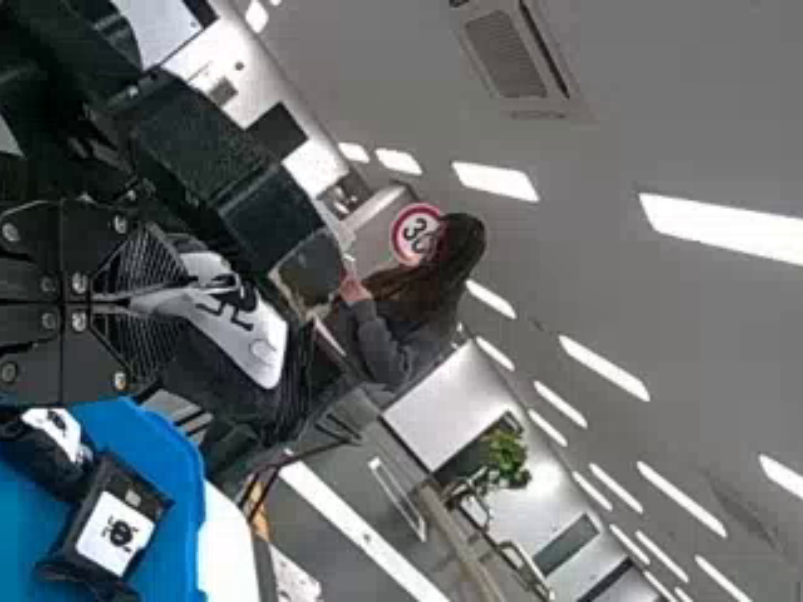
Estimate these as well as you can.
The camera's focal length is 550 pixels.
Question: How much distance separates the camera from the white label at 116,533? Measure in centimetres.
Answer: ~45.0 centimetres

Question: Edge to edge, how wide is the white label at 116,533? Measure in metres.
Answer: ~0.049 metres

